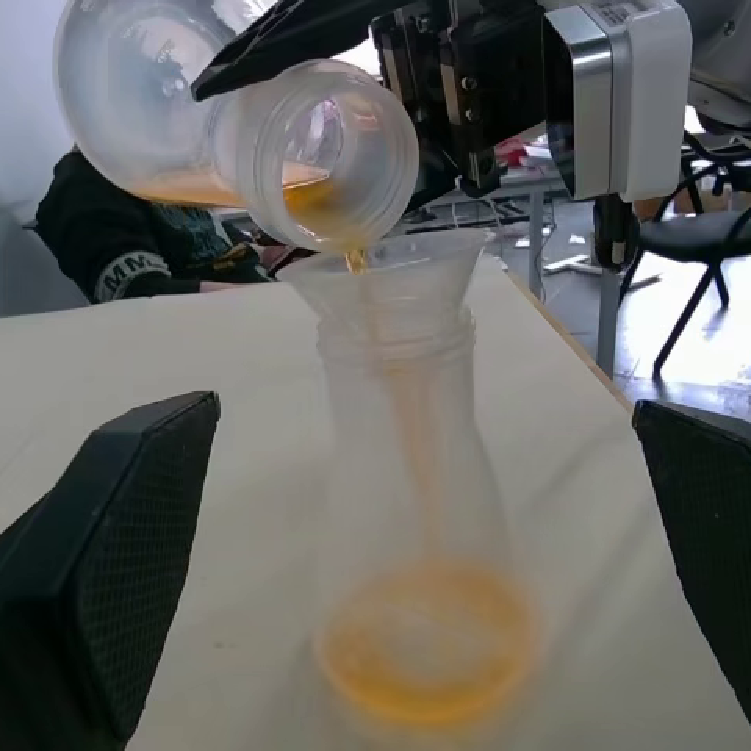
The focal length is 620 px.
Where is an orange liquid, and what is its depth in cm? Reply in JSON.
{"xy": [431, 645], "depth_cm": 23.6}
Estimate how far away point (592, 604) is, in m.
0.247
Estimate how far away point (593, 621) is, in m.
0.239
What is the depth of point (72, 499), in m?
0.064
